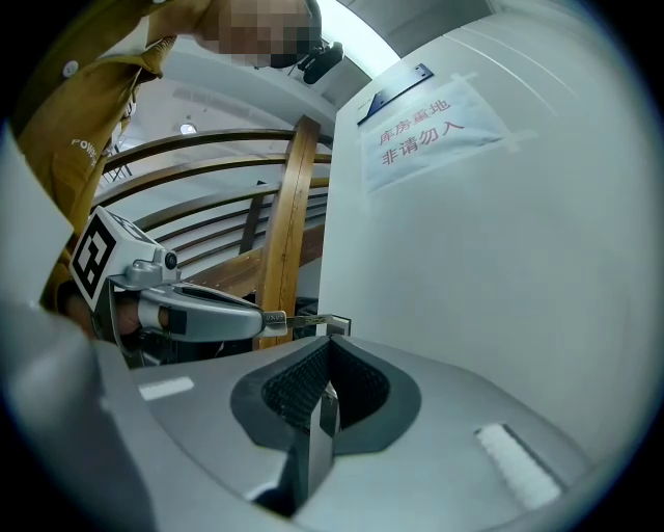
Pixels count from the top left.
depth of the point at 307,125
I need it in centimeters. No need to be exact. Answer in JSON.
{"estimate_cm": 96}

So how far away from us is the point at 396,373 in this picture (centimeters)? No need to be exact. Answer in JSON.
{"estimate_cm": 6}

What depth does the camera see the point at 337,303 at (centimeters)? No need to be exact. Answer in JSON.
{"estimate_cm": 37}

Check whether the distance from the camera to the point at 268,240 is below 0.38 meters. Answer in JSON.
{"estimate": false}

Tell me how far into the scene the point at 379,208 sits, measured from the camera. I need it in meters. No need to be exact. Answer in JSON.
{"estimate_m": 0.32}

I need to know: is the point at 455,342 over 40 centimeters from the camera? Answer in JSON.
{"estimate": false}

